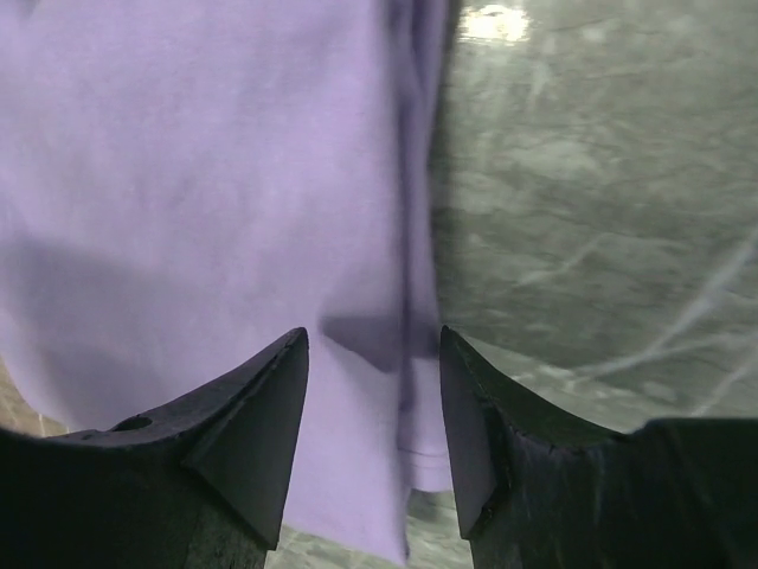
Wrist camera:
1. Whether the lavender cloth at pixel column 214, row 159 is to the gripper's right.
No
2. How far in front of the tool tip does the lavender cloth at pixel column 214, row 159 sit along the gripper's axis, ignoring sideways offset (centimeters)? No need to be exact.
4
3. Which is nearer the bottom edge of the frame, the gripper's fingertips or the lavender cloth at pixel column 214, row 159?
The gripper's fingertips
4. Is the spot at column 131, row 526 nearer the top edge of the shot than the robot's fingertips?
No
